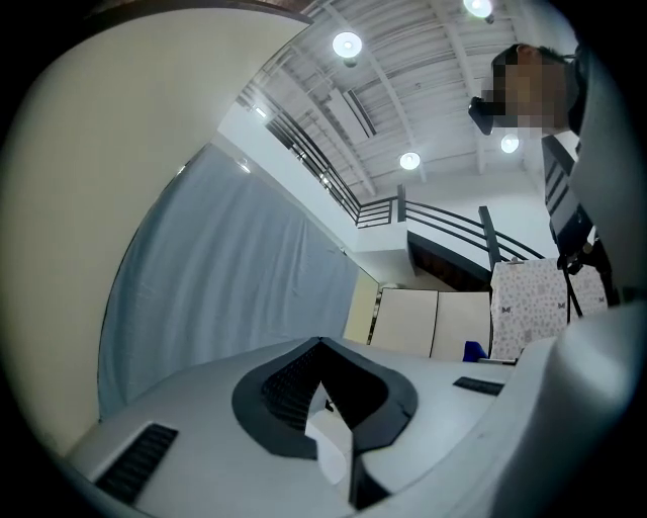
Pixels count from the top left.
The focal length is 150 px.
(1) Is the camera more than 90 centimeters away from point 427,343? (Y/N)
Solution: Y
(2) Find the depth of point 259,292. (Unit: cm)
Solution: 90
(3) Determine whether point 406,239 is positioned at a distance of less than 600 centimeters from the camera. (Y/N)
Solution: Y
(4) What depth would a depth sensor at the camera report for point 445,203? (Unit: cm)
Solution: 332
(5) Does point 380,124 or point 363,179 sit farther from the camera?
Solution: point 363,179
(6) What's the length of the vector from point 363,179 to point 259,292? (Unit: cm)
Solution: 525
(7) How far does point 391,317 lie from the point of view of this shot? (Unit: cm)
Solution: 209
